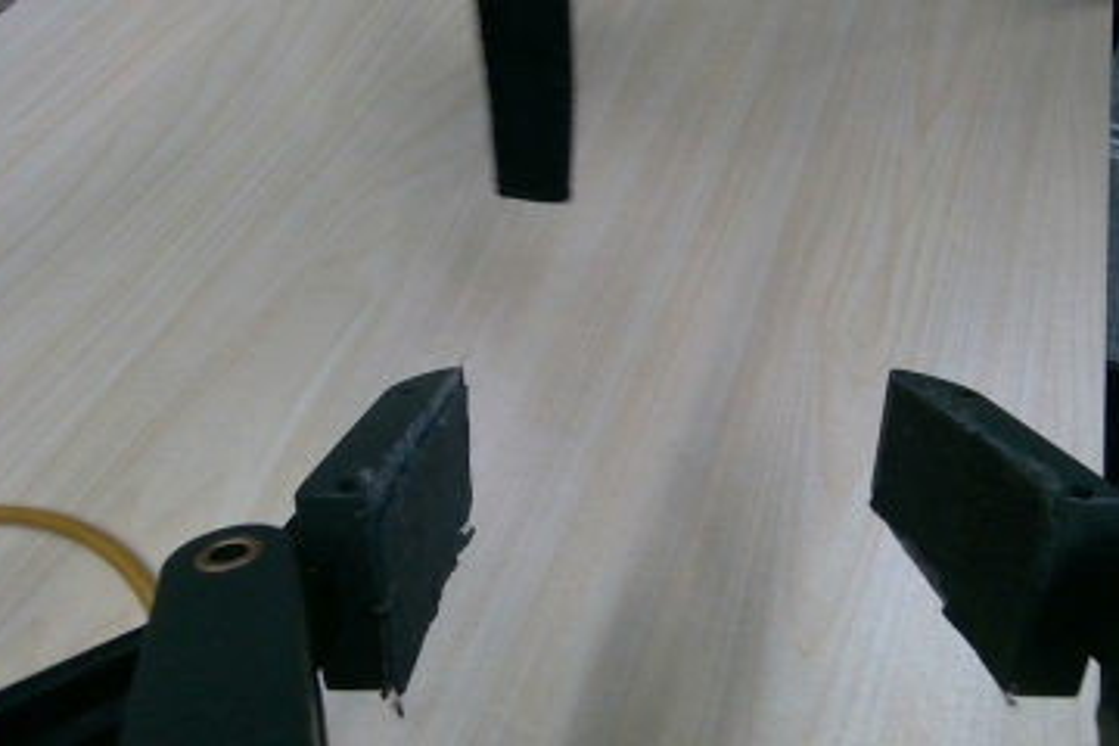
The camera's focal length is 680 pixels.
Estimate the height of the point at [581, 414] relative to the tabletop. 0.0 inches
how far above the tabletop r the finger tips 3.1 inches
